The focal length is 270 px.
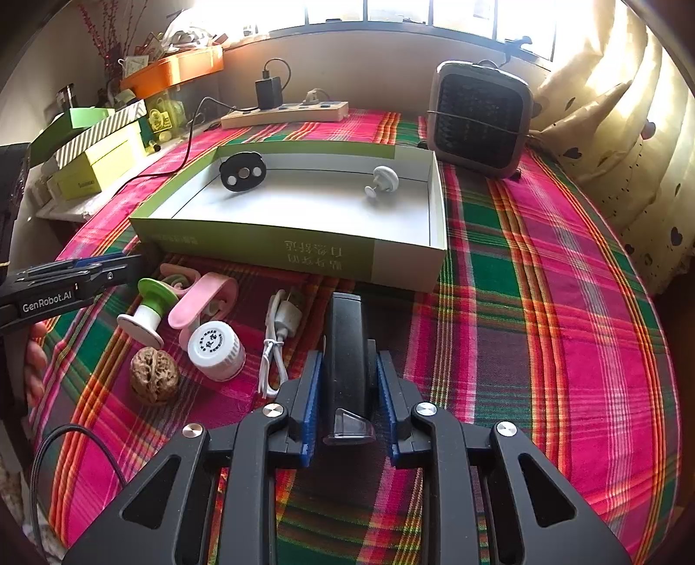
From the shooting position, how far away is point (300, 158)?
25.2 cm

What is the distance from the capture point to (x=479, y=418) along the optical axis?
11.0 cm

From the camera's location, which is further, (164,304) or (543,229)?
(543,229)

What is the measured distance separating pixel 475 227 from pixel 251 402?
207 millimetres

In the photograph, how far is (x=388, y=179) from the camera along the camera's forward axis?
21.1cm

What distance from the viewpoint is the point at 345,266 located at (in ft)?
0.49

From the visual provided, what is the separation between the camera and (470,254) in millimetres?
181

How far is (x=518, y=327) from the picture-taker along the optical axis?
0.14m

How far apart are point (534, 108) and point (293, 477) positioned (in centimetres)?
63.7

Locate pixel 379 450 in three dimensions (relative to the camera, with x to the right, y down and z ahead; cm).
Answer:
(1.5, 7.1, 10.4)

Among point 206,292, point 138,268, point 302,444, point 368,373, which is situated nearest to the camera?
point 302,444

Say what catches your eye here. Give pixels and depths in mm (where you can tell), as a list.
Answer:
- pink clip (204, 300): 129 mm
- walnut (154, 376): 100 mm
- white bottle cap (215, 348): 117 mm
- white knob (382, 178): 213 mm
- white cable (278, 335)
- brown fan heater (480, 117): 218 mm

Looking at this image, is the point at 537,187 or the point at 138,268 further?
the point at 537,187

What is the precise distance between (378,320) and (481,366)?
63 mm

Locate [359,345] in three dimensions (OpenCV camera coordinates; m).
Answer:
(0.006, 0.023, 0.111)

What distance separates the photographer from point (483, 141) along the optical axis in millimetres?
234

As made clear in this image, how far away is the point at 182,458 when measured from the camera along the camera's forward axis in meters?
0.05

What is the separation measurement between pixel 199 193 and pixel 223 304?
172 millimetres
